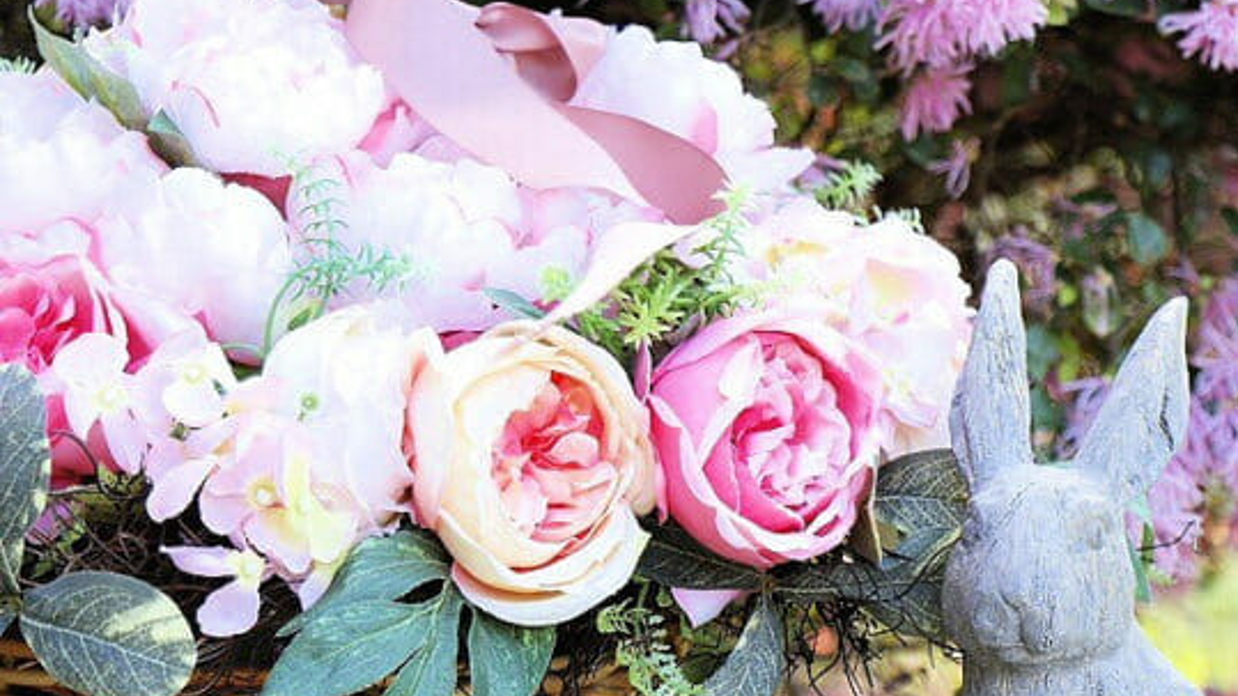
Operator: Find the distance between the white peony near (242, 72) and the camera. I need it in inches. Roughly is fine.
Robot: Depth: 41in.
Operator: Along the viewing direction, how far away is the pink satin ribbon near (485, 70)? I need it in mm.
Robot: I'd say 1115mm.
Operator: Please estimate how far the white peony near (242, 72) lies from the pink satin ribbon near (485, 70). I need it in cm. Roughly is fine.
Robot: I get 10cm.
